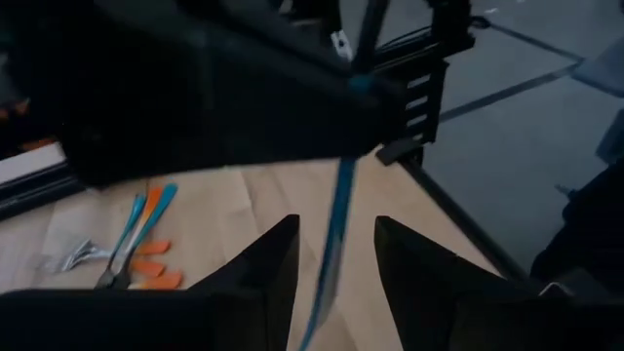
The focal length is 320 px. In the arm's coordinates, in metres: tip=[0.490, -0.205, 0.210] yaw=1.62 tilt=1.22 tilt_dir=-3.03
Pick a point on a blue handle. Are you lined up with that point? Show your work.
Blue handle: at (170, 189)
Where the gripper would land, going straight down: (343, 233)
Error right in the image ≈ -0.249 m
Error up in the image ≈ 0.263 m
Image right, in the arm's axes = (cos(yaw), sin(yaw)) = (cos(1.62), sin(1.62)) = (-0.049, 0.999)
Image up, in the arm's axes = (-sin(yaw), cos(yaw)) = (-0.999, -0.049)
Move = error right × image right + error up × image up = -0.249 × (-0.049, 0.999) + 0.263 × (-0.999, -0.049) = (-0.251, -0.262) m
Goal = tip + move = (0.490, -0.205) + (-0.251, -0.262) = (0.239, -0.467) m
Distance to move = √((-0.251)² + (-0.262)²) = 0.363 m
Lined up (within 0.02 m)? 0.363 ≥ 0.02, so no
